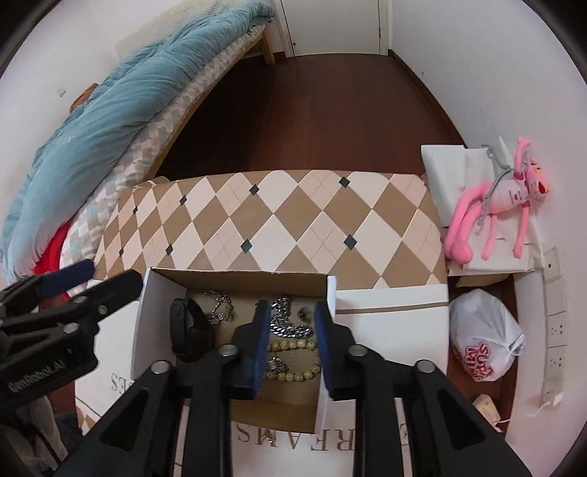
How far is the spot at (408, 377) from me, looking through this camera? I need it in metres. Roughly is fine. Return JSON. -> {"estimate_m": 0.07}
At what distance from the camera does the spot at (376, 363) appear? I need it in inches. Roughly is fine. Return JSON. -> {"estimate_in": 3}
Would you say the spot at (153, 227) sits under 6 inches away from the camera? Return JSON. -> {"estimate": false}
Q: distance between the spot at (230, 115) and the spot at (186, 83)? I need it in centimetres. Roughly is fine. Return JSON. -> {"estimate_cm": 68}
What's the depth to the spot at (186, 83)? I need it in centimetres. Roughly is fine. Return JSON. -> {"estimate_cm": 57}
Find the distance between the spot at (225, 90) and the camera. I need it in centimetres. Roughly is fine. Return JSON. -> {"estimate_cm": 140}
